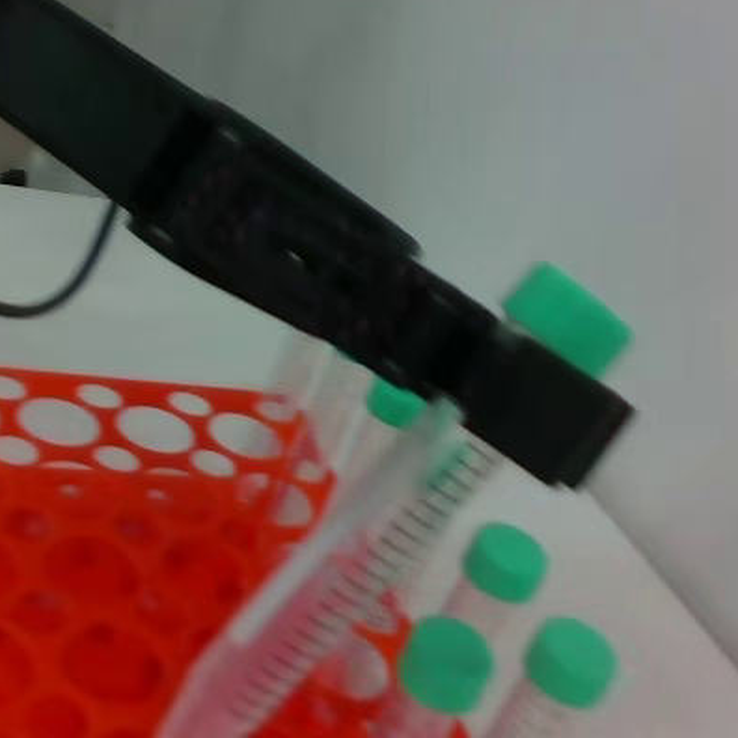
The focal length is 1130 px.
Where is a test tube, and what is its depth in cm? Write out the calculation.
Location: (444, 671)
Edges: (399, 672), (479, 701)
Apparent size = √((479 − 399)² + (701 − 672)²) = 85 px
Actual size ≈ 1.9 cm
Depth = focal length × actual size / apparent size = 1130 × 1.9 / 85 = 25.3 cm
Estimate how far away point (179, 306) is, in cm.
60.0
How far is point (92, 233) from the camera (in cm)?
63.6
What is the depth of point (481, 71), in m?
0.69
